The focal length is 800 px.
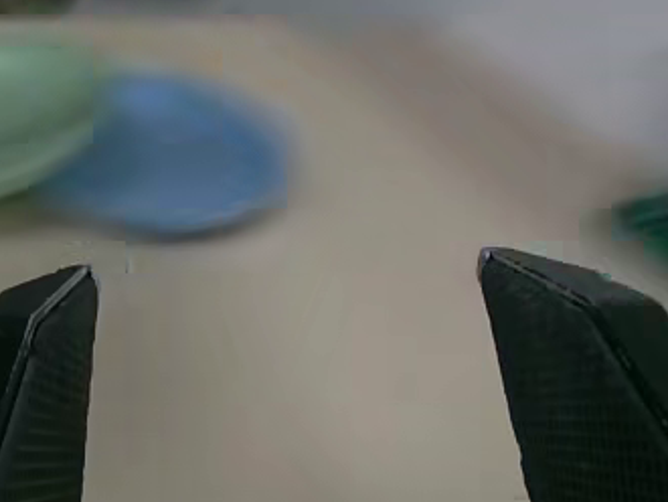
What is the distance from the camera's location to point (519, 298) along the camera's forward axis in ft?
0.316

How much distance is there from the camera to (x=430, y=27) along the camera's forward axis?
0.885 meters

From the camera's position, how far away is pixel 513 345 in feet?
0.323

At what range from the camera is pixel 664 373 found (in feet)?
0.241

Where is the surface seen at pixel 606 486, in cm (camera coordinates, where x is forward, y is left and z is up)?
(7.5, -2.4, -2.1)

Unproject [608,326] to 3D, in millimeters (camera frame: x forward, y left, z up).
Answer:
(78, -25, -7)

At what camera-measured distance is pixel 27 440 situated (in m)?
0.067

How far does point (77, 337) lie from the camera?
87mm

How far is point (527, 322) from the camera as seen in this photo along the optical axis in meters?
0.094

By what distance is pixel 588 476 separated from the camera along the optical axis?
0.258 ft

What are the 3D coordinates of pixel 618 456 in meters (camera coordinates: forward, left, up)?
(0.074, -0.024, -0.018)

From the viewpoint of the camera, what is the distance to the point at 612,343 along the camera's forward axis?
0.077 m
